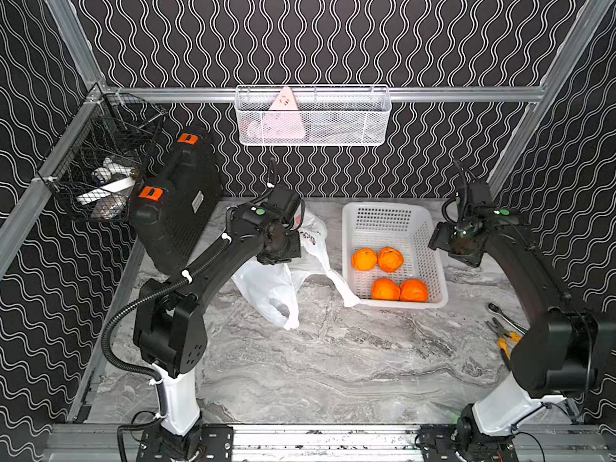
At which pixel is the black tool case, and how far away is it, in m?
(171, 214), 0.898 m
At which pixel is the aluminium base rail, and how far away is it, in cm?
(253, 447), 77.0 cm
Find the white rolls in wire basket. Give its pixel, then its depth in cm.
(114, 181), 76.4 cm
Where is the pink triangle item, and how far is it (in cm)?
(283, 120), 88.0 cm
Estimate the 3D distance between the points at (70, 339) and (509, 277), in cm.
94.7
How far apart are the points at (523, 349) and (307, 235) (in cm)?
52.8
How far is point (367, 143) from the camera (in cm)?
93.2
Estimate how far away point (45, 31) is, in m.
0.77
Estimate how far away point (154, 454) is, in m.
0.74
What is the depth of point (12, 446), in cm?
66.6
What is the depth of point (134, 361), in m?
0.88
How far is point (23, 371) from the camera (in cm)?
70.0
